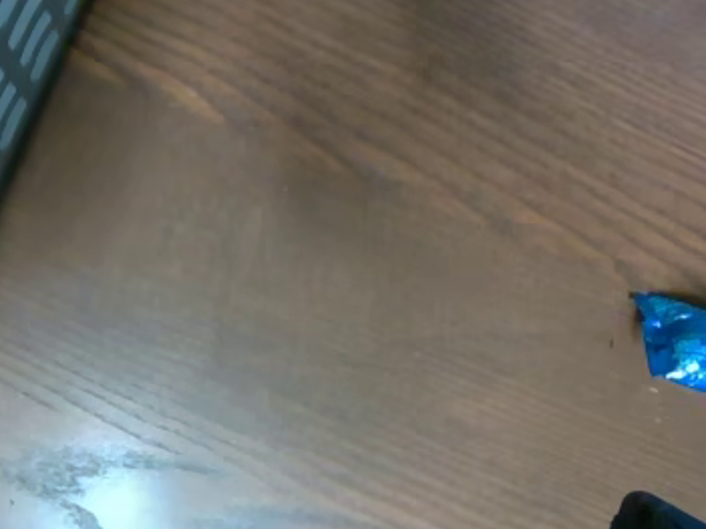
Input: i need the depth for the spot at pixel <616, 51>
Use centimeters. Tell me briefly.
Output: The depth of the spot at pixel <616, 51> is 41.3 centimeters.
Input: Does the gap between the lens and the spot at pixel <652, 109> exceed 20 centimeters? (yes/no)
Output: yes
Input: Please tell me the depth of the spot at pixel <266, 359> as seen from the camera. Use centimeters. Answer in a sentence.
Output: The camera's distance to the spot at pixel <266, 359> comes out to 36.1 centimeters.
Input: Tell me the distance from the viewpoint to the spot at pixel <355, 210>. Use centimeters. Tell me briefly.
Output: The depth at the spot at pixel <355, 210> is 37.6 centimeters.
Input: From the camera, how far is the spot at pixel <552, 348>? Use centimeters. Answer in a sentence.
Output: In camera coordinates, the spot at pixel <552, 348> has a depth of 39.3 centimeters.
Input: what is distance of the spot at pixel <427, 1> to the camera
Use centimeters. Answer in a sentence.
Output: The camera sees the spot at pixel <427, 1> at a depth of 39.2 centimeters.
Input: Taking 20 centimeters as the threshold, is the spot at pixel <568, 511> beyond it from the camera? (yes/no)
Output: yes
